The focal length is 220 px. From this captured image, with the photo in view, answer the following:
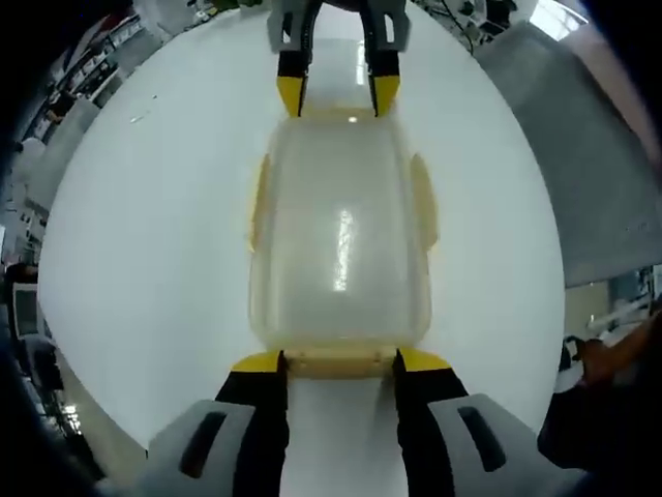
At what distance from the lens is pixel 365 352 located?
0.350ft

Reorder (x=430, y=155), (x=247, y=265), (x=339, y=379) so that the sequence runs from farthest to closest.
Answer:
(x=430, y=155) → (x=247, y=265) → (x=339, y=379)

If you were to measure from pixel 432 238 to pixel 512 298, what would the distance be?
0.287ft

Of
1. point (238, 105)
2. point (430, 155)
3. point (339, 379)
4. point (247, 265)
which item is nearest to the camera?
point (339, 379)

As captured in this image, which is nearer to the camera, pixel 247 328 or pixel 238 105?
pixel 247 328

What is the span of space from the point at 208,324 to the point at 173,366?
5.7 cm

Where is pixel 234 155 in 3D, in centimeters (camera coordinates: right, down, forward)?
(-9.0, -8.1, 16.5)

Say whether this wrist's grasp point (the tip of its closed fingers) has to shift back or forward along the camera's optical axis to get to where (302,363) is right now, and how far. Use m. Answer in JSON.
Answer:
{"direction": "back", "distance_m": 0.019}

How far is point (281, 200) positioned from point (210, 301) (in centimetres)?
8.7

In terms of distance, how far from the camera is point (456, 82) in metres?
0.200

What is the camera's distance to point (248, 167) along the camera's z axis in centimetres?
16.0

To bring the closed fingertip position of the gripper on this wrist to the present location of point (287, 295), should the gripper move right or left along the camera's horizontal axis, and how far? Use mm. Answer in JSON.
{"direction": "left", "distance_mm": 27}

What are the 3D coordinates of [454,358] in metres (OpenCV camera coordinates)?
(0.080, 0.075, 0.121)

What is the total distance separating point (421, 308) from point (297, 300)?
7.8 centimetres

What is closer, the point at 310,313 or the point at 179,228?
the point at 310,313

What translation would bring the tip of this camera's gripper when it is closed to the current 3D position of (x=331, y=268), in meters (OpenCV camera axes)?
(-0.001, -0.038, 0.008)

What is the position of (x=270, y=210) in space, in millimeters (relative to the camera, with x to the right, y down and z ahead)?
(-45, -25, 139)

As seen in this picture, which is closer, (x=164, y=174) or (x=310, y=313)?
(x=310, y=313)

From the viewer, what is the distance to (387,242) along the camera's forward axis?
0.141m

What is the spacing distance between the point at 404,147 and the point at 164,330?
24.8cm

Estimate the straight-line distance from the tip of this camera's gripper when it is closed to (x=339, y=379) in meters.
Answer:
0.030

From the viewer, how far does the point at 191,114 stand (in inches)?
7.43

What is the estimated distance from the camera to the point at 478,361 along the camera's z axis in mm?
119

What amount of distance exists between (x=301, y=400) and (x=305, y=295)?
0.234 ft

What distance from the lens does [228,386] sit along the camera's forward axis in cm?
6.6

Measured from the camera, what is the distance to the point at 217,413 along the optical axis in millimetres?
47

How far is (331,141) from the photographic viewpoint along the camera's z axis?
0.522 ft
